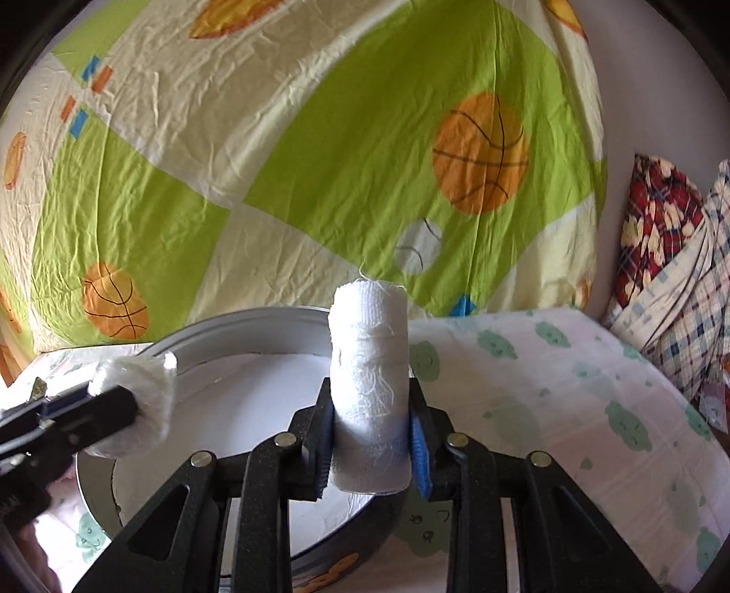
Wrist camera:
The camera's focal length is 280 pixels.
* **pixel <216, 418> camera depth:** 0.22m
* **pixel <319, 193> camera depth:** 0.30m
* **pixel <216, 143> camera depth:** 0.23m
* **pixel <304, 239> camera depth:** 0.33m
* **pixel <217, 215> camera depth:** 0.28m
